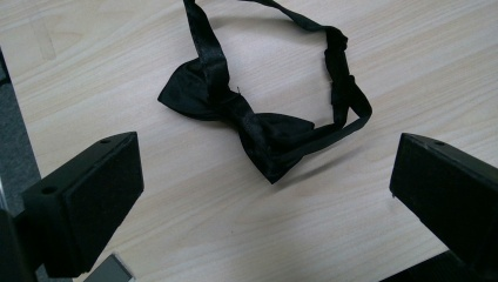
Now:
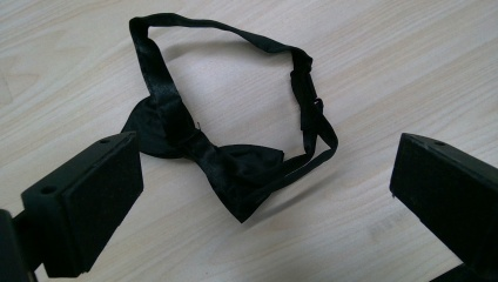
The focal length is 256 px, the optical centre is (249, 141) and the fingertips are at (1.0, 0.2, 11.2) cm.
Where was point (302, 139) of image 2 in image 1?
[332, 113]
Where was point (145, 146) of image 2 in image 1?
[183, 108]
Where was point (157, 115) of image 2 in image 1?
[202, 76]
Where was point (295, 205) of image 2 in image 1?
[320, 174]
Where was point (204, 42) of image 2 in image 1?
[243, 17]
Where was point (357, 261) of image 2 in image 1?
[375, 230]
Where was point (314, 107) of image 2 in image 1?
[347, 82]
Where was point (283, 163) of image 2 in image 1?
[315, 131]
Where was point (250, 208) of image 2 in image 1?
[281, 171]
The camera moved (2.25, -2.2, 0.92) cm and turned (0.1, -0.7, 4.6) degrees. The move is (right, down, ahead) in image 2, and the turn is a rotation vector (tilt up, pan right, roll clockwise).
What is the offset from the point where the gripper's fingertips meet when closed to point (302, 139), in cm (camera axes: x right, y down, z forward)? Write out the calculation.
Same point in image 1: (332, 113)
Lens distortion: small
With the camera's turn undone = (332, 113) rotated by (-0.1, 0.7, -4.6) degrees = (333, 107)
Disparity in y = 107 − 139 = -32 px
Pixels from centre = 107 − 141 = -34 px
Depth = (focal length × move down − pixels from centre × move ahead) / disparity = (256 × (-2.2) − (-34) × 0.92) / (-32) = (-563.2 − (-31.28)) / (-32) = -531.92 / (-32) = 16.6 cm
Right of the camera = (x − centre x) × depth / focal length = (302 − 249) × 16.6 / 256 = 3.4 cm
Down from the camera = (y − centre y) × depth / focal length = (139 − 141) × 16.6 / 256 = -0.1 cm
From the fingertips = (right, down, depth) − fingertips = (3.4, -0.1, 16.6) − (1.0, 0.2, 11.2) = (2.4, -0.3, 5.4) cm
Would closing now pinch that exact spot? no
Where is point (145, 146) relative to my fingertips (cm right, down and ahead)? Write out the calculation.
Same point in image 1: (183, 108)
Lens distortion: small
With the camera's turn undone = (183, 108) rotated by (-0.1, 0.7, -4.6) degrees = (184, 114)
Disparity in x = 184 − 145 = 39 px
Pixels from centre = 184 − 249 = -65 px
Depth = (focal length × move right − pixels from centre × move ahead) / disparity = (256 × 2.25 − (-65) × 0.92) / 39 = (576 − (-59.8)) / 39 = 635.8 / 39 = 16.3 cm
Right of the camera = (x − centre x) × depth / focal length = (145 − 249) × 16.3 / 256 = -6.6 cm
Down from the camera = (y − centre y) × depth / focal length = (146 − 141) × 16.3 / 256 = 0.3 cm
From the fingertips = (right, down, depth) − fingertips = (-6.6, 0.3, 16.3) − (1.0, 0.2, 11.2) = (-7.6, 0.1, 5.1) cm
Would closing now pinch that exact spot? no
